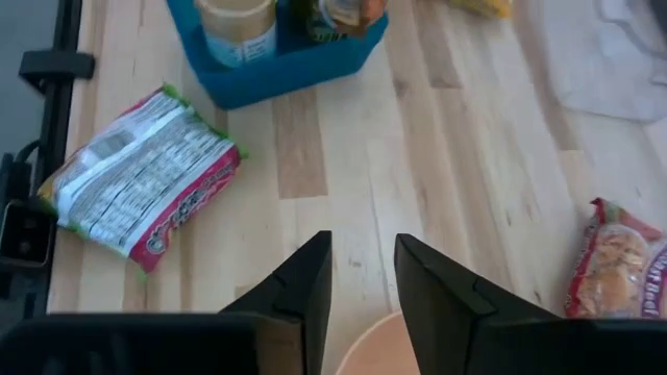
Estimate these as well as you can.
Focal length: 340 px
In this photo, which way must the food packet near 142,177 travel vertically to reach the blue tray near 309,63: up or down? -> up
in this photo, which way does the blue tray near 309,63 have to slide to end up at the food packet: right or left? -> left
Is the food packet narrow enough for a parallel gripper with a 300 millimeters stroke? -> yes
